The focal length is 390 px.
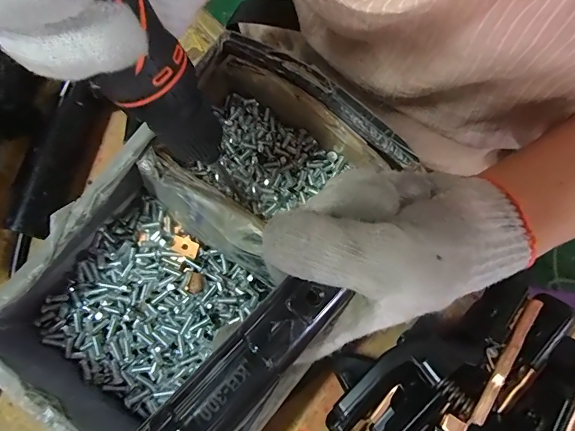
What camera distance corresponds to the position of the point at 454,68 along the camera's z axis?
0.698 ft

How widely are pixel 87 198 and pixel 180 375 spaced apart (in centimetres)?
13.0

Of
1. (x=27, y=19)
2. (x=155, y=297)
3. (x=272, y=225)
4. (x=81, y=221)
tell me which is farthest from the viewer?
(x=155, y=297)

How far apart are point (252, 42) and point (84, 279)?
0.201m

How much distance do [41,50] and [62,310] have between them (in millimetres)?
200

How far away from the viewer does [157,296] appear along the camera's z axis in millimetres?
275

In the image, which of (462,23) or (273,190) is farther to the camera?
(273,190)

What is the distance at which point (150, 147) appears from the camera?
0.251 meters

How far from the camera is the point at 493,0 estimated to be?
173mm

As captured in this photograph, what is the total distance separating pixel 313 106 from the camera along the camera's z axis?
0.262 m

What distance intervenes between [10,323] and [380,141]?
0.263 meters

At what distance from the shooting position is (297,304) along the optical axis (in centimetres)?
17.2

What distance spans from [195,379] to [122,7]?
0.147 metres

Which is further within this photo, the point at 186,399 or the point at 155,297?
the point at 155,297

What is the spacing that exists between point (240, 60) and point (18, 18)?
0.530ft

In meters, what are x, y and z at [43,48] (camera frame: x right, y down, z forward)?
(-0.081, -0.055, 0.130)

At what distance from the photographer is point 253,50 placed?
0.260 m

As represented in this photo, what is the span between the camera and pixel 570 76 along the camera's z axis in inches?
8.17

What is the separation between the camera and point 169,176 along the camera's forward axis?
253 millimetres

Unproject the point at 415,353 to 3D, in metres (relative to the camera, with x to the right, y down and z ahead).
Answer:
(0.066, 0.071, 0.201)

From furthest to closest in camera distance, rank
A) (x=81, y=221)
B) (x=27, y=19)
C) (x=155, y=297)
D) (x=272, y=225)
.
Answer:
(x=155, y=297) > (x=81, y=221) > (x=272, y=225) > (x=27, y=19)

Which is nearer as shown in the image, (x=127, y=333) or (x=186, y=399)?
(x=186, y=399)

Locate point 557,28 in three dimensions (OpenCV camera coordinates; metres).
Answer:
(0.121, -0.084, 0.173)
